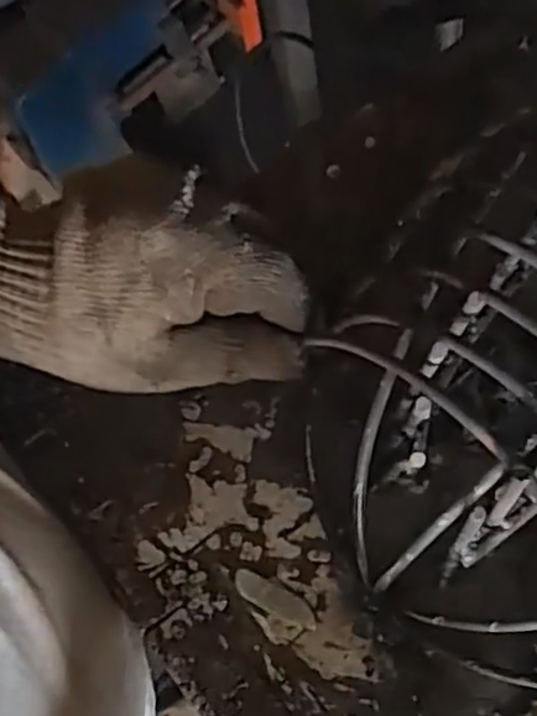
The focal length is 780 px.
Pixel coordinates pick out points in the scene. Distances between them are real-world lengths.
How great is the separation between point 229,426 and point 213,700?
0.396 ft

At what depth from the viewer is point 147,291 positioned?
12.28 inches

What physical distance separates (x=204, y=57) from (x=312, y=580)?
0.955m

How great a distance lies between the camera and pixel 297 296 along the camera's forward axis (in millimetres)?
325

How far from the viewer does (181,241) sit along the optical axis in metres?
0.310

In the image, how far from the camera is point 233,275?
310 millimetres

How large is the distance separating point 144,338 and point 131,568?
0.329 ft

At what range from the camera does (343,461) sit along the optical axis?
1.128 feet

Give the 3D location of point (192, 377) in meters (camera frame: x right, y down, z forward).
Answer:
(-0.030, 0.010, 0.335)

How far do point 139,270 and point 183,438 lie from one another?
0.085m

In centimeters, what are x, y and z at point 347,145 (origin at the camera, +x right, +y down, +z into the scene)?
(4.0, -9.8, 39.6)

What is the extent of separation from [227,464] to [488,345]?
0.437ft

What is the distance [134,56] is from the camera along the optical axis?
44.25 inches

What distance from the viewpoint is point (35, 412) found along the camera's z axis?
1.215 ft

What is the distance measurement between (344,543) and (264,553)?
0.036 m

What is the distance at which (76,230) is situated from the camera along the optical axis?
12.50 inches

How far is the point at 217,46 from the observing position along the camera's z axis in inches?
45.30

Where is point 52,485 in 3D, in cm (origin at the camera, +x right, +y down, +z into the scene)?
(-9.4, 5.8, 35.6)
